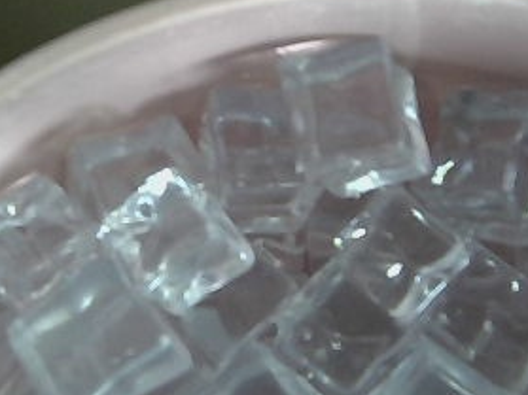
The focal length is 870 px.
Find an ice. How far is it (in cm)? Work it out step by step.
Pixel: (358, 127)
Opposite edges: (337, 41), (374, 188)
Span in the image = sqrt((374 - 337)^2 + (188 - 41)^2) = 152 px
Physical span ≈ 2.8 cm
Distance from the camera = focal length * physical span / span in the image = 870 * 2.8 / 152 = 16.0 cm
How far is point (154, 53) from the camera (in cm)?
13.6
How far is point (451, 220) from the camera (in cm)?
16.3
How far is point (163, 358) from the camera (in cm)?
16.1
